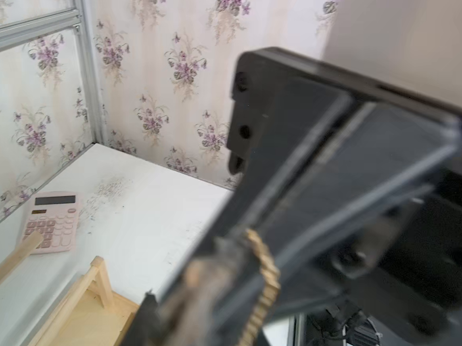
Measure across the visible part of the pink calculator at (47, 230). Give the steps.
True span ≈ 14.5 cm
Edge pixels: (44, 252), (53, 192)
Apparent span = √((53 - 44)² + (252 - 192)²) = 61 px
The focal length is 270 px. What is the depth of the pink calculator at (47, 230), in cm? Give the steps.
Distance from the camera = focal length · true span / apparent span = 270 · 14.5 / 61 = 64.2 cm
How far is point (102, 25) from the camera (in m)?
0.764
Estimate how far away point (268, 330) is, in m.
0.526
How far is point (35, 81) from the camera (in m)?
0.698
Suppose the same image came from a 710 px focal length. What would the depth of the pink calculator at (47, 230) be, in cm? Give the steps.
Distance from the camera = focal length · true span / apparent span = 710 · 14.5 / 61 = 168.8 cm
